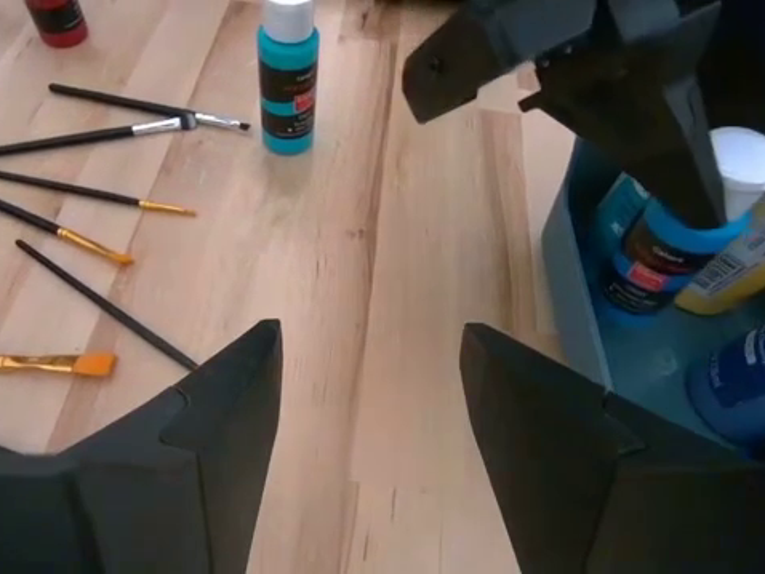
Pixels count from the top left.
> To get the tool pointing straight at the teal bottle located at x=287, y=87, which way do I go and by how much, in centimeters? Count right and down as positive.
[-3.6, -6.0]
> What's the forward offset of the teal bottle located at x=287, y=87 from the fingertips along the tool axis, in centimeters?
21.4
